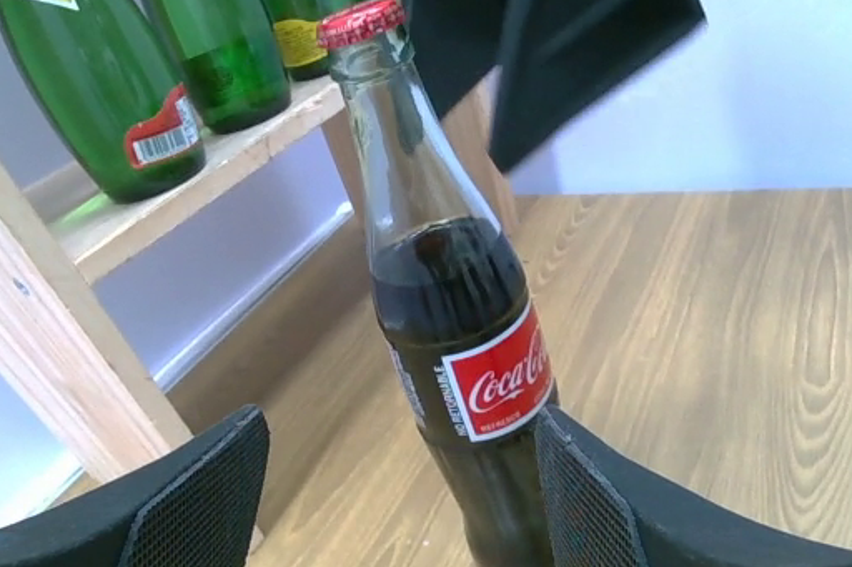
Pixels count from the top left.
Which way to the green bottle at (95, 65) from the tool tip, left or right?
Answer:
Should be left.
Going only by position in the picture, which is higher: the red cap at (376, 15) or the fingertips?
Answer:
In the picture, the red cap at (376, 15) appears higher than the fingertips.
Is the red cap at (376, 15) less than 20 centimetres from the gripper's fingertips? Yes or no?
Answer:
Yes.
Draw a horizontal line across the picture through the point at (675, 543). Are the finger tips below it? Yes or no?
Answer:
No.
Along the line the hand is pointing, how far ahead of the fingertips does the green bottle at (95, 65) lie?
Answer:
Around 215 millimetres forward.
